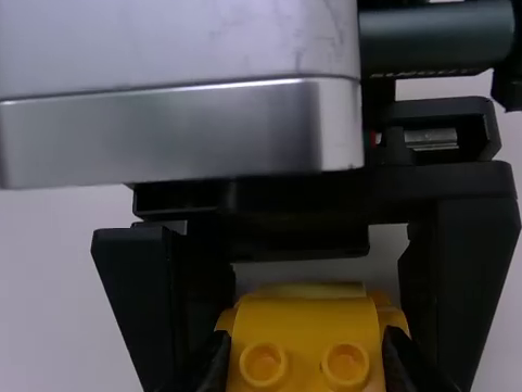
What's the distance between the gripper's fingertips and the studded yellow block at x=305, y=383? 1.0 centimeters.
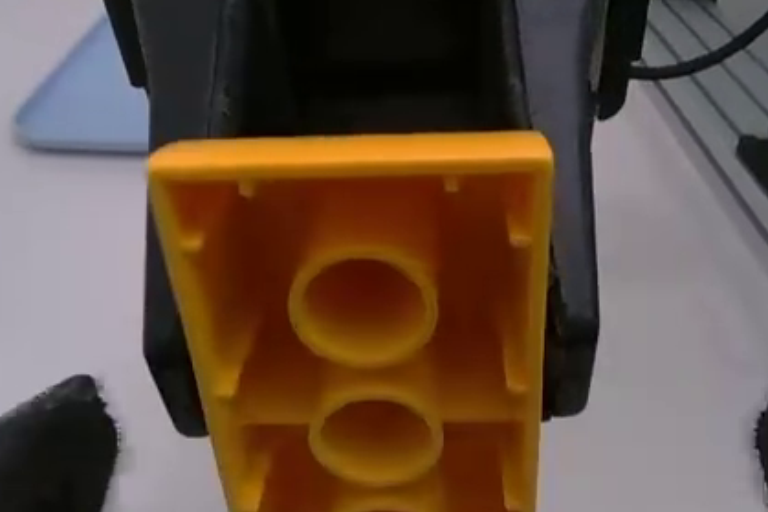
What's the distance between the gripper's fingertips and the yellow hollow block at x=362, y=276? 3.4 centimeters.
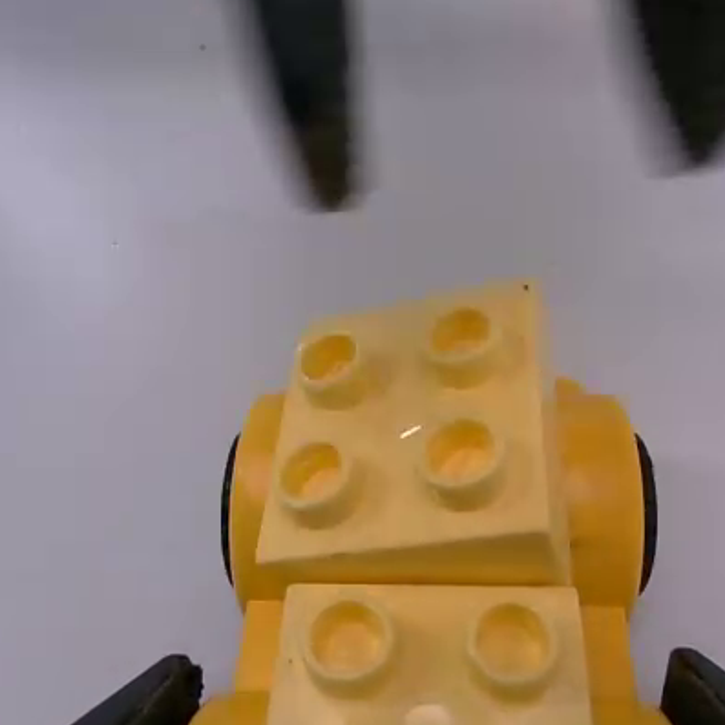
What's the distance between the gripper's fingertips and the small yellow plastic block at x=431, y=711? 2.4 centimeters.
